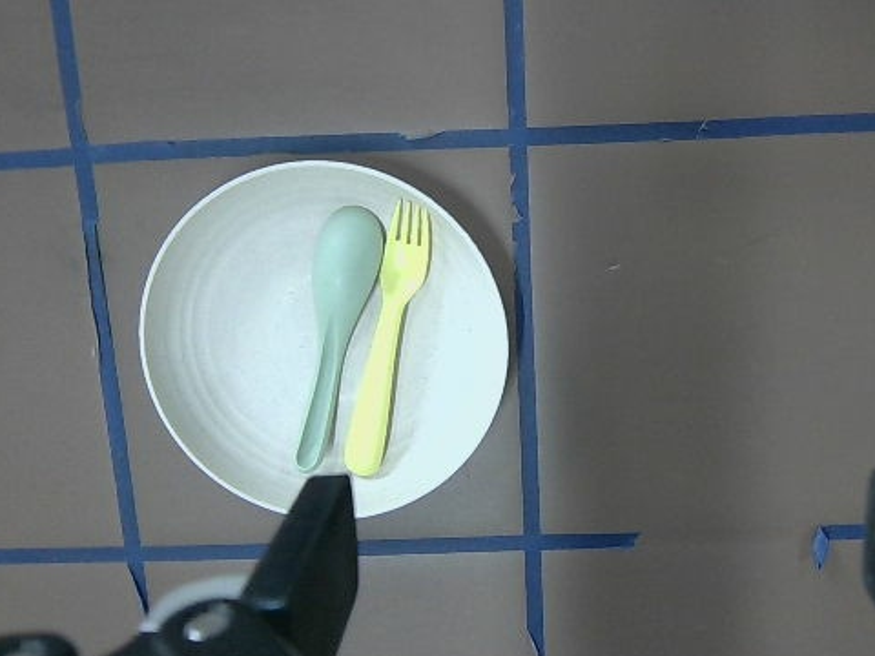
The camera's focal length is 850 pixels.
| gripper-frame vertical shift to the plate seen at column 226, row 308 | Down 40 mm |
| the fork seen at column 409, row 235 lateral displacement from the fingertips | Left 93 mm |
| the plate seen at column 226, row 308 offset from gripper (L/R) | Left 199 mm |
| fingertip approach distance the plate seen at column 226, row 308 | 314 mm |
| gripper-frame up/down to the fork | Up 3 mm |
